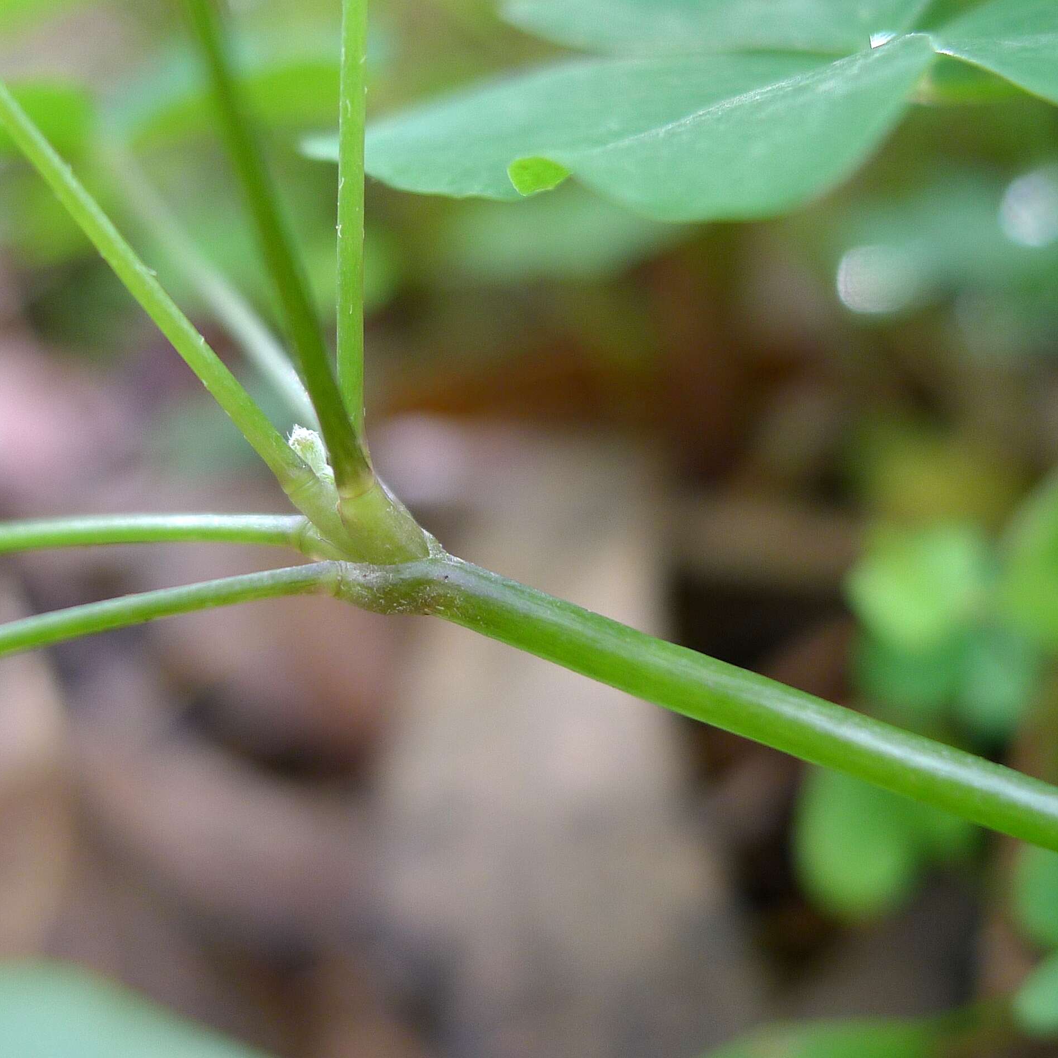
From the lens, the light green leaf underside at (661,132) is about 4.1 cm away.
